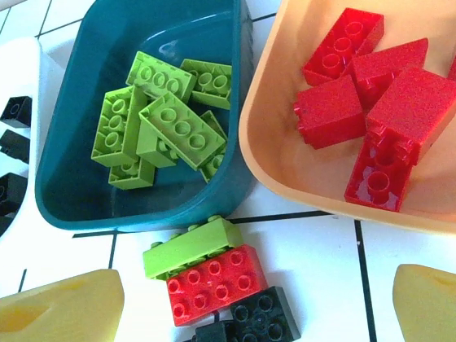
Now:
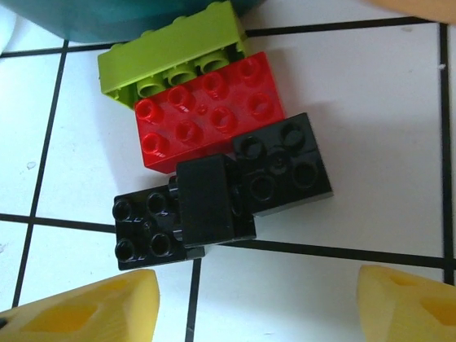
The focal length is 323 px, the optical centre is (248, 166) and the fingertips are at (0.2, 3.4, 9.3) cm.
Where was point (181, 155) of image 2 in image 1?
[198, 317]
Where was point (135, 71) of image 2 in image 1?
[167, 263]
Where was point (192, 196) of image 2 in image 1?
out of view
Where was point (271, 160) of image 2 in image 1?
[254, 322]
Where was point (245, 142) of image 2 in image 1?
[237, 309]
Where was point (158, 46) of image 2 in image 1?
[180, 246]
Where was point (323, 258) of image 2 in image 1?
out of view
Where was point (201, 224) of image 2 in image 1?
out of view
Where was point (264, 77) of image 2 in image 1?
[246, 262]
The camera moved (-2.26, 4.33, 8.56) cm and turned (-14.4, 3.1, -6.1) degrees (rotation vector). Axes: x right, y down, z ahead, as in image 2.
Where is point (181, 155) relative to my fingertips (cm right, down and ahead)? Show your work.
Same point in image 1: (198, 317)
Lens distortion: small
Without the rotation = (198, 317) rotated by (14.4, -3.1, 6.1) degrees = (174, 221)
Disparity in y = 221 - 155 = 66 px
Pixels from centre = 221 - 166 = 55 px
Depth = (focal length · move down - pixels from centre · move ahead) / disparity = (323 · 4.33 - 55 · 8.56) / 66 = (1398.59 - 470.8) / 66 = 927.79 / 66 = 14.1 cm
Right of the camera = (x - centre x) · depth / focal length = (181 - 248) · 14.1 / 323 = -2.9 cm
Down from the camera = (y - centre y) · depth / focal length = (155 - 166) · 14.1 / 323 = -0.5 cm
Offset = (right, down, depth) - fingertips = (-2.9, -0.5, 14.1) - (0.2, 3.4, 9.3) = (-3.1, -3.9, 4.8) cm
Between the fingers? no
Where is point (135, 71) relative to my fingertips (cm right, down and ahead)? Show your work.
Same point in image 1: (167, 263)
Lens distortion: small
Without the rotation = (167, 263) rotated by (14.4, -3.1, 6.1) degrees = (146, 170)
Disparity in y = 170 - 71 = 99 px
Pixels from centre = 170 - 166 = 4 px
Depth = (focal length · move down - pixels from centre · move ahead) / disparity = (323 · 4.33 - 4 · 8.56) / 99 = (1398.59 - 34.24) / 99 = 1364.35 / 99 = 13.8 cm
Right of the camera = (x - centre x) · depth / focal length = (135 - 248) · 13.8 / 323 = -4.8 cm
Down from the camera = (y - centre y) · depth / focal length = (71 - 166) · 13.8 / 323 = -4.1 cm
Offset = (right, down, depth) - fingertips = (-4.8, -4.1, 13.8) - (0.2, 3.4, 9.3) = (-5.0, -7.5, 4.5) cm
Between the fingers? no
